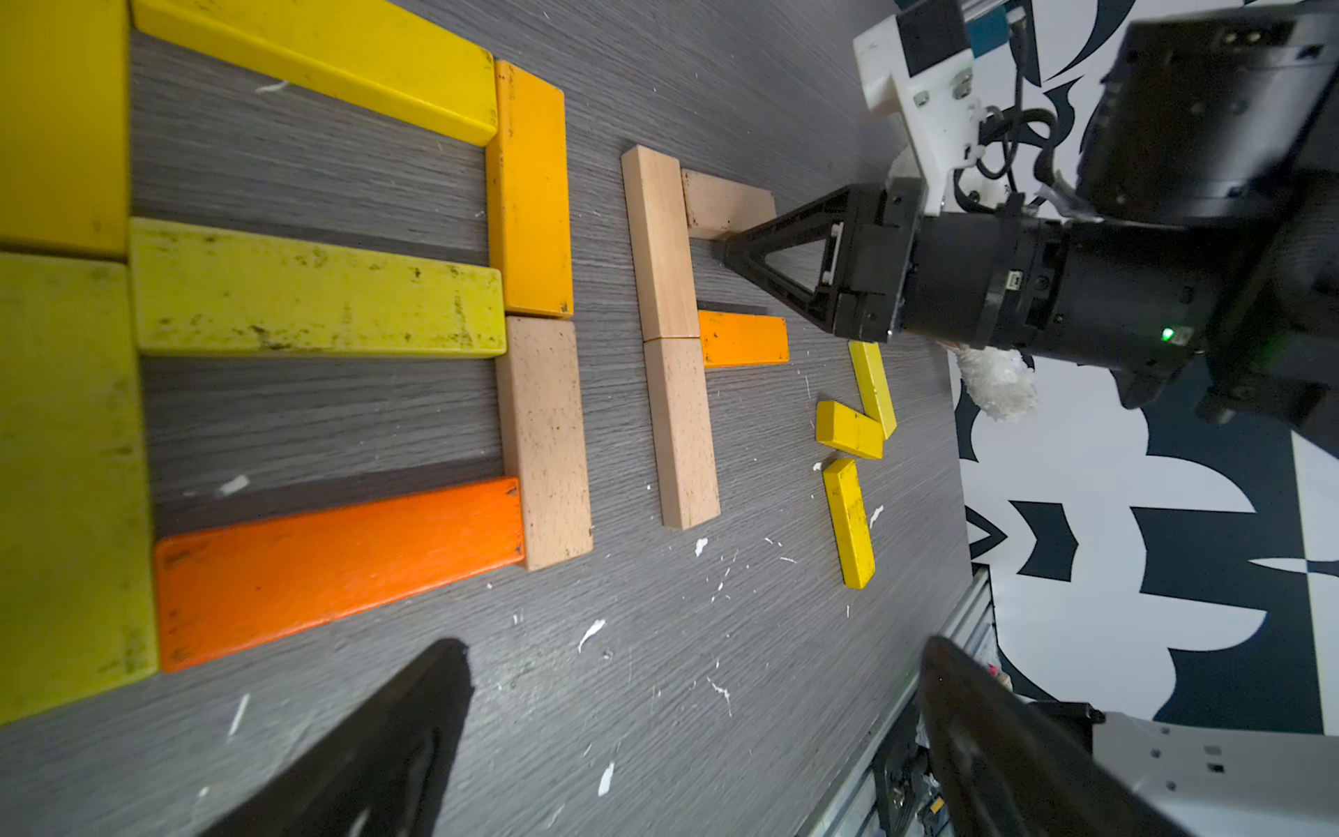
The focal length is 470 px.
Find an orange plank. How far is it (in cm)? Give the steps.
Location: (253, 582)
Edge pixels: (328, 511), (347, 615)
Apparent span = √((347 - 328)² + (615 - 511)²) = 106 px
Actual span ≈ 2.8 cm
Depth = focal length × actual span / apparent span = 470 × 2.8 / 106 = 12.4 cm
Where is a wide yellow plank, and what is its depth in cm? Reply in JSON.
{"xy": [230, 291], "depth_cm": 12.0}
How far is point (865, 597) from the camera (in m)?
0.400
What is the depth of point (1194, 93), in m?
0.146
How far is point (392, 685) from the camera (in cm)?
7.8
